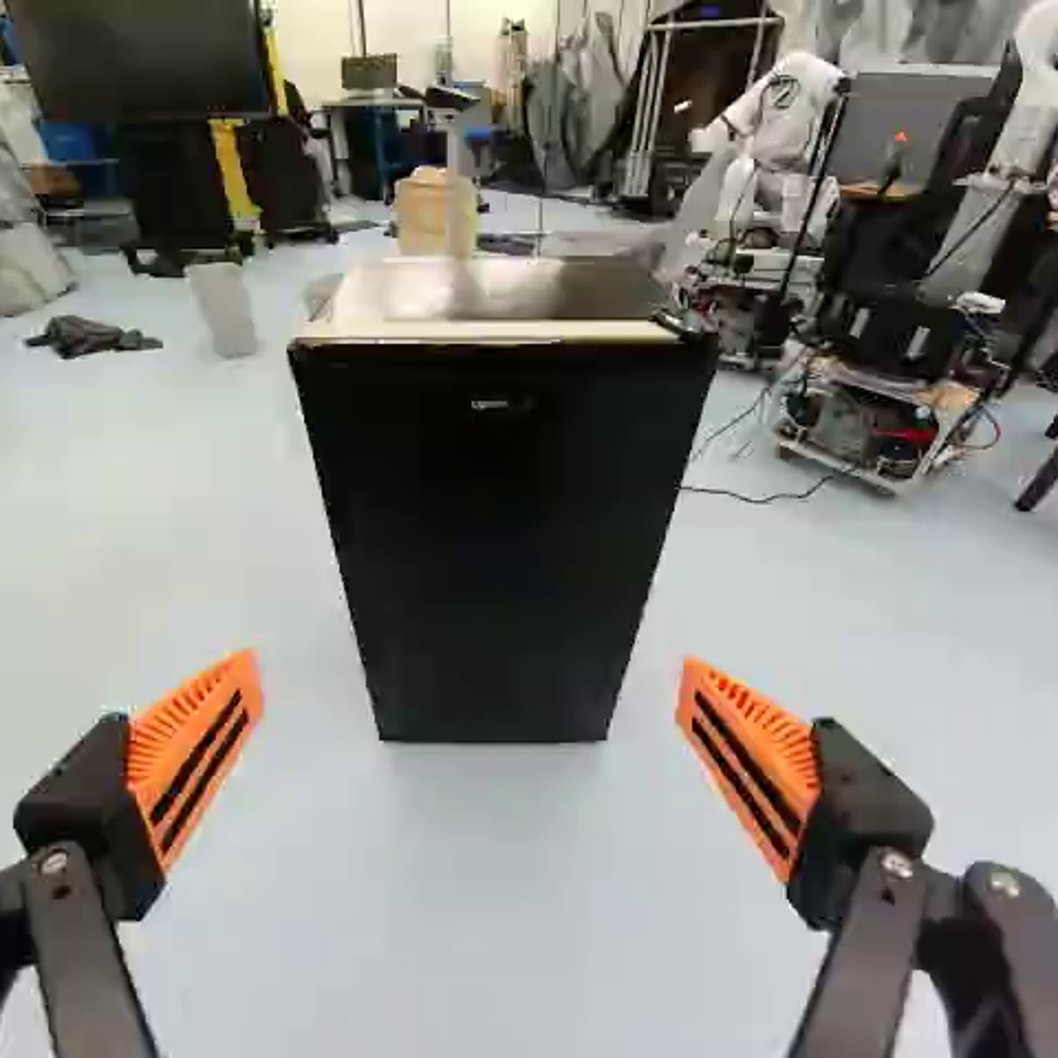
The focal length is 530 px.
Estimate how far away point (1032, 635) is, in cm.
127.5
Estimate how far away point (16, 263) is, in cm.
348.0
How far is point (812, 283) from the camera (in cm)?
219.1
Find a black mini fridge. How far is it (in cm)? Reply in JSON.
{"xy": [501, 408], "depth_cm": 59.5}
